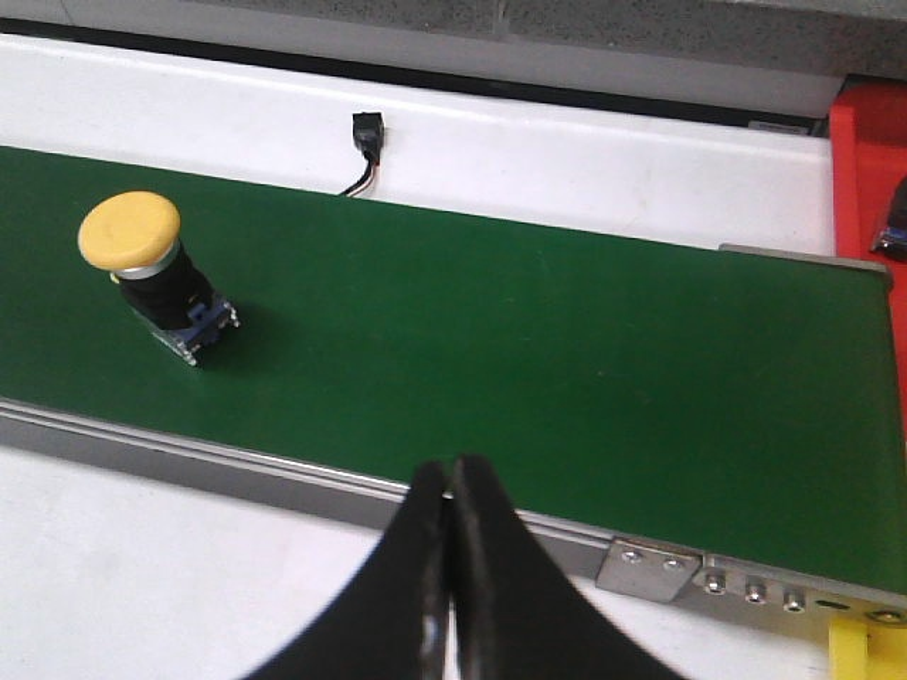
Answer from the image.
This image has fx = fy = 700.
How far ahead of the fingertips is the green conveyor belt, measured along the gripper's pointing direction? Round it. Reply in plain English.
Roughly 0.17 metres ahead of the tips.
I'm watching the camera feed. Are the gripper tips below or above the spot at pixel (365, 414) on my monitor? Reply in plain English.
In the camera image, the gripper tips are below the spot at pixel (365, 414).
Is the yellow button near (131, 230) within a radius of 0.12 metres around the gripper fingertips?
no
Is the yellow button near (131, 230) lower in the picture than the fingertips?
No.
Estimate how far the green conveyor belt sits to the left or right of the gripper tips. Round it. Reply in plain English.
0.10 metres right, approximately.
